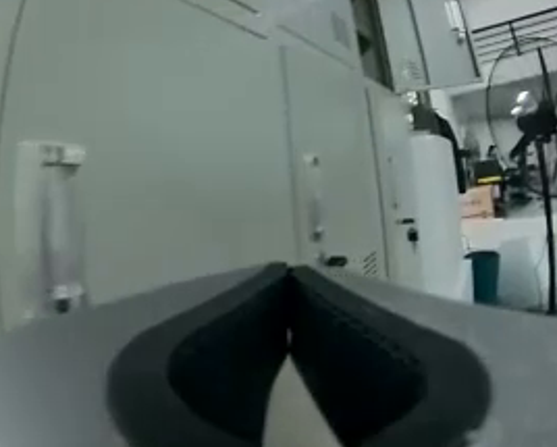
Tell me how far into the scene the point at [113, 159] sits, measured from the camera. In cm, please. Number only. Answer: 20.4
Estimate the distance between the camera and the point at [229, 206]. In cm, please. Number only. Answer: 29.4
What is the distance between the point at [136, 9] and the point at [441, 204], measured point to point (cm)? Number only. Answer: 89.9
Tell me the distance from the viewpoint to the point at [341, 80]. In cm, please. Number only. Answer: 48.6
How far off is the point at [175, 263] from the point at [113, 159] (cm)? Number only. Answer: 9.4
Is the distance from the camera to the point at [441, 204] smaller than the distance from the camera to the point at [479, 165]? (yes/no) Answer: yes
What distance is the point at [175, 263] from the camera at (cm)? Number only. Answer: 25.2
